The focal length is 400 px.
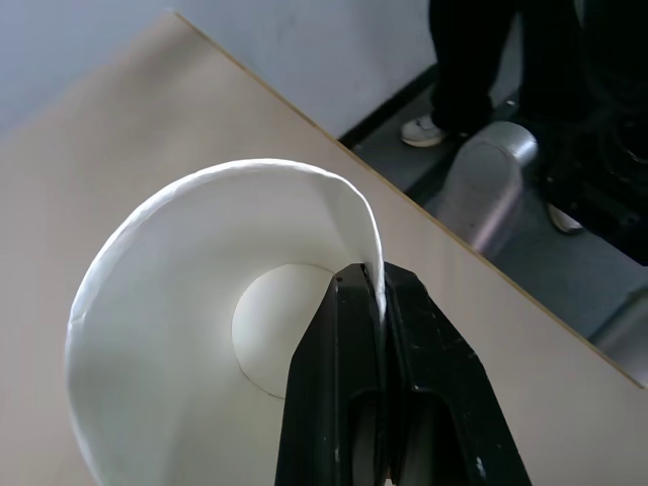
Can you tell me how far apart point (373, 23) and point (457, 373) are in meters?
0.99

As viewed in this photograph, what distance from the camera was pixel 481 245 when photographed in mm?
444

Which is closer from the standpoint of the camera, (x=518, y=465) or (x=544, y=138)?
(x=518, y=465)

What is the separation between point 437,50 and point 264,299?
2.975 ft

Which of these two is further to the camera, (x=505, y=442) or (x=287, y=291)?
(x=287, y=291)

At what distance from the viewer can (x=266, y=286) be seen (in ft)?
0.46

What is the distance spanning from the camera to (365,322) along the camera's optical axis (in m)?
0.07

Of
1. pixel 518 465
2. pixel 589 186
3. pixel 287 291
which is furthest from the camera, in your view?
pixel 589 186

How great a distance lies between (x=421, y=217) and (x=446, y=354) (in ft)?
0.87

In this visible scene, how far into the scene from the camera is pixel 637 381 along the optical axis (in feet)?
0.78

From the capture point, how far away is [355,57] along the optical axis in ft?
3.03

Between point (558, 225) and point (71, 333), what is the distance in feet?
4.27

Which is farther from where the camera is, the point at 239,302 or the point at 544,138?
the point at 544,138

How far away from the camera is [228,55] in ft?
1.41

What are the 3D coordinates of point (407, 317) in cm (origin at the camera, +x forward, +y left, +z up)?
(6.9, -1.4, -1.2)

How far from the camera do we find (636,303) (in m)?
0.38

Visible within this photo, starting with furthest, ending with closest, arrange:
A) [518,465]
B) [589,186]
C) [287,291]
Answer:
[589,186] → [287,291] → [518,465]

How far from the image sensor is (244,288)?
0.14 m

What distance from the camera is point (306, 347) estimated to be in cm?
6.7

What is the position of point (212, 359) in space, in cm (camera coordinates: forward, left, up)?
(12.6, 3.6, -3.7)

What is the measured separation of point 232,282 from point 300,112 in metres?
0.29

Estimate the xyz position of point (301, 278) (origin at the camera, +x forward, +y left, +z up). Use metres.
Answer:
(0.136, 0.008, -0.012)

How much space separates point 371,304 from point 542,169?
15.56 inches
